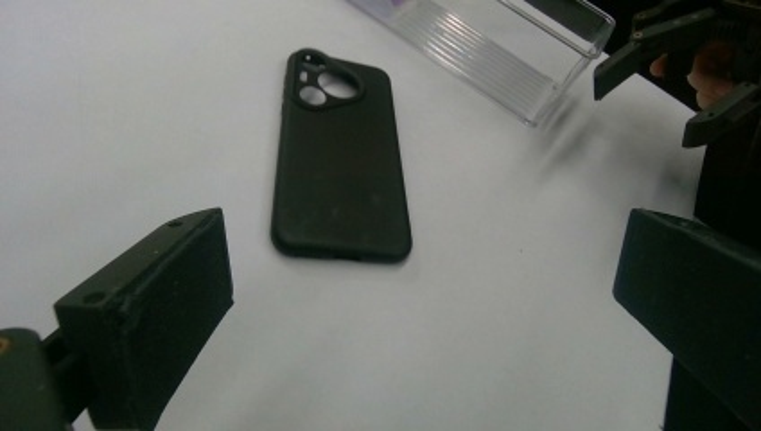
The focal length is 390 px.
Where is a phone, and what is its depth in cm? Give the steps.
Pixel: (341, 169)
Opposite edges: (278, 150), (401, 160)
Apparent size = sqrt((401 - 278)^2 + (160 - 150)^2) = 123 px
Actual size ≈ 7.7 cm
Distance from the camera = focal length * actual size / apparent size = 390 * 7.7 / 123 = 24.4 cm
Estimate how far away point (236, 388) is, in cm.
16.3
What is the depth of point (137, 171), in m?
0.203
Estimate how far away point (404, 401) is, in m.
0.181
